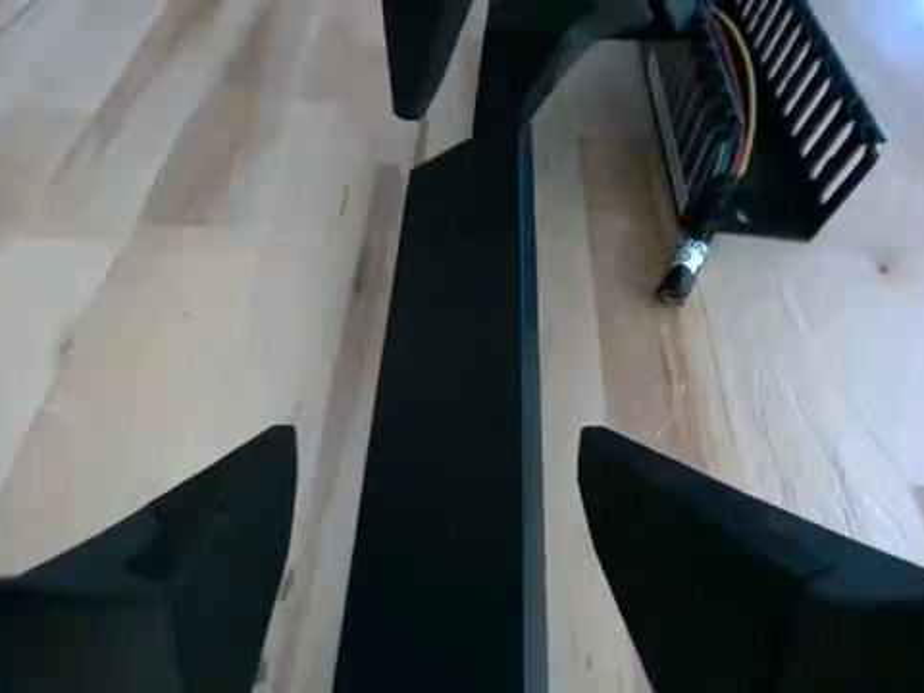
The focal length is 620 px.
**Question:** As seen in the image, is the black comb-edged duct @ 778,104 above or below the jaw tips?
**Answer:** above

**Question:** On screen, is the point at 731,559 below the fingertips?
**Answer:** yes

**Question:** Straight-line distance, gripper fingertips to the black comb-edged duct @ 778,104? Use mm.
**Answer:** 257 mm

